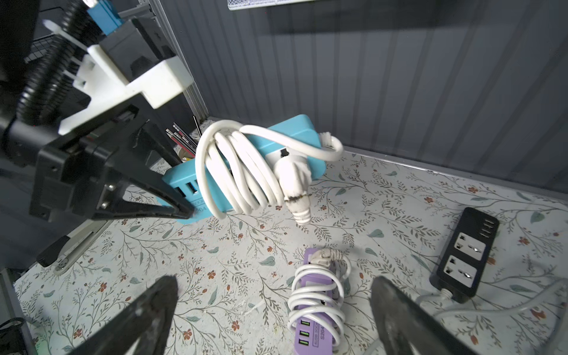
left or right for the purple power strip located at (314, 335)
right
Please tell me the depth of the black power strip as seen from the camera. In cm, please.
32.4
